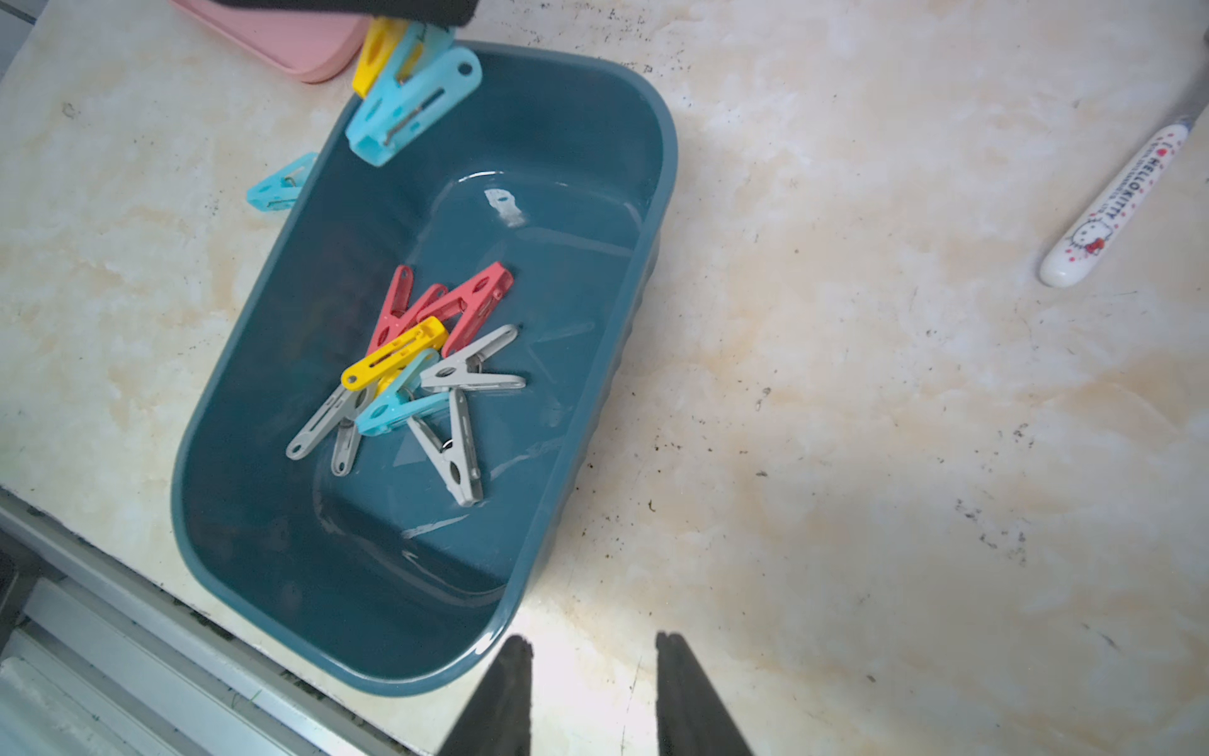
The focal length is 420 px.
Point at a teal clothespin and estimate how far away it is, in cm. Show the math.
Position in the image: (410, 108)
Opposite edges: (348, 139), (459, 47)
Apparent size = sqrt((459 - 348)^2 + (139 - 47)^2) = 144 px
Real size ≈ 5.9 cm
Depth = focal length * real size / apparent size = 420 * 5.9 / 144 = 17.2 cm
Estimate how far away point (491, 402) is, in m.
0.224
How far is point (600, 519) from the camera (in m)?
0.200
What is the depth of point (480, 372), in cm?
22.6
